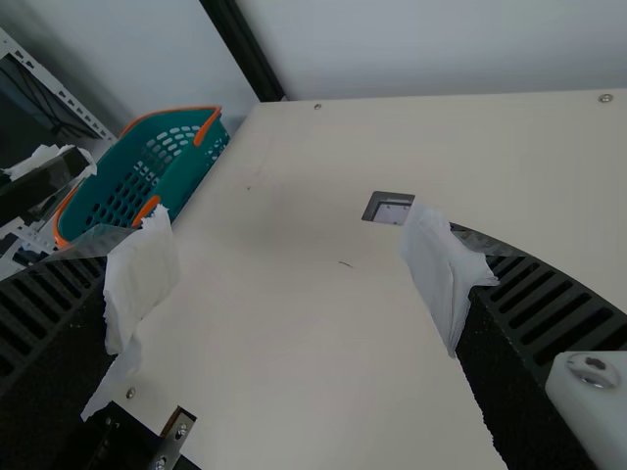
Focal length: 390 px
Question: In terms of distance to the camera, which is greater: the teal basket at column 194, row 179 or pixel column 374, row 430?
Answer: teal basket at column 194, row 179

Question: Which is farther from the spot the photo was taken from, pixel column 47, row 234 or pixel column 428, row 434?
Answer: pixel column 47, row 234

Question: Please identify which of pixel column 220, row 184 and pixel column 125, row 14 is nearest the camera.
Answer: pixel column 220, row 184

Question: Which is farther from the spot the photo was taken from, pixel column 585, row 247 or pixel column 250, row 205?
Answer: pixel column 250, row 205

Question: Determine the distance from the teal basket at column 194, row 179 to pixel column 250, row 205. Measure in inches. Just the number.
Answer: 6.4

